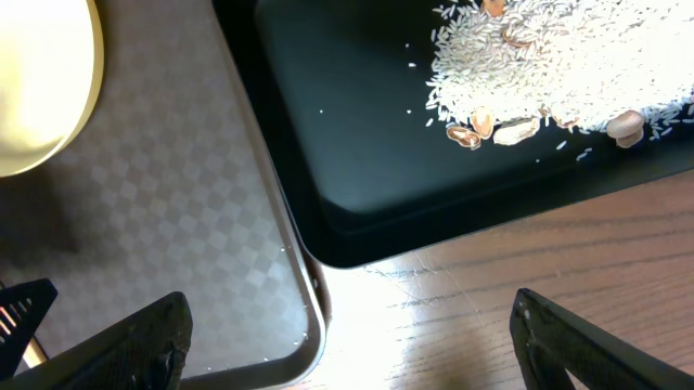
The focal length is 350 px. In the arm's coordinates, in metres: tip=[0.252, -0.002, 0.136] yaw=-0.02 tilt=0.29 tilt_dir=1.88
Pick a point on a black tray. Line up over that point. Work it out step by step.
Black tray: at (392, 191)
Where the gripper would land: (365, 212)
Offset right in the picture ≈ 0.018 m
Offset up in the picture ≈ 0.015 m
Picture right, in the arm's axes = (cos(yaw), sin(yaw)) = (cos(-0.02), sin(-0.02)) = (1.000, -0.020)
Picture up, in the arm's axes = (-sin(yaw), cos(yaw)) = (0.020, 1.000)
Move = offset right × picture right + offset up × picture up = 0.018 × (1.000, -0.020) + 0.015 × (0.020, 1.000) = (0.018, 0.015) m
New position = tip + move = (0.252, -0.002) + (0.018, 0.015) = (0.270, 0.013) m
Length of the move = √(0.018² + 0.015²) = 0.023 m
Already lined up (within 0.02 m)? 0.023 ≥ 0.02, so no
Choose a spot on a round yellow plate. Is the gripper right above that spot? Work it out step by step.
Round yellow plate: at (51, 39)
Where the gripper would land: (365, 212)
Offset right in the picture ≈ -0.215 m
Offset up in the picture ≈ 0.115 m
Picture right, in the arm's axes = (cos(yaw), sin(yaw)) = (cos(-0.02), sin(-0.02)) = (1.000, -0.020)
Picture up, in the arm's axes = (-sin(yaw), cos(yaw)) = (0.020, 1.000)
Move = offset right × picture right + offset up × picture up = -0.215 × (1.000, -0.020) + 0.115 × (0.020, 1.000) = (-0.213, 0.119) m
New position = tip + move = (0.252, -0.002) + (-0.213, 0.119) = (0.039, 0.117) m
Length of the move = √((-0.213)² + 0.119²) = 0.244 m
Lined up (within 0.02 m)? 0.244 ≥ 0.02, so no
